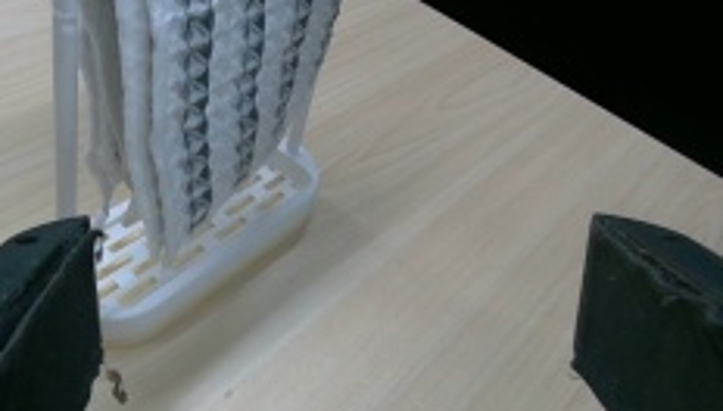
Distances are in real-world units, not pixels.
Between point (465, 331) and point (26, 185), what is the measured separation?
9.75 inches

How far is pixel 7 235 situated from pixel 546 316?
29.2cm

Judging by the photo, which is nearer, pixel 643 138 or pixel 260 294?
pixel 260 294

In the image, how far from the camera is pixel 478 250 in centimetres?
41.3

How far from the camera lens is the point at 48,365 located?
7.5 centimetres

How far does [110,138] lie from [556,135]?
371 mm

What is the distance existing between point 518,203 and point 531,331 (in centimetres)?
10.3

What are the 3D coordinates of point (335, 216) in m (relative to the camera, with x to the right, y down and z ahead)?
(-0.016, 0.006, 0.399)

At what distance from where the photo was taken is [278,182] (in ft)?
1.283

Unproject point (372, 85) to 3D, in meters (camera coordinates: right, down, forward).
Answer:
(0.007, -0.089, 0.507)

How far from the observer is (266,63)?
0.867ft

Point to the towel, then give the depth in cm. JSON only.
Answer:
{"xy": [219, 20], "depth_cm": 21.8}

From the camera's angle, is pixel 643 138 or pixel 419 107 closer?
pixel 419 107

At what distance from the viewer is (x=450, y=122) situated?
19.75 inches

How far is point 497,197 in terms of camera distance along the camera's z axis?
454mm

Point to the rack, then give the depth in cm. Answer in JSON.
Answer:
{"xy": [241, 219], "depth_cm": 35.8}

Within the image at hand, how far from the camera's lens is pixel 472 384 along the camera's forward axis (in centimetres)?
34.2

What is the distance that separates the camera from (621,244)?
0.089 m

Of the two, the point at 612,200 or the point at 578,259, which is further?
the point at 612,200
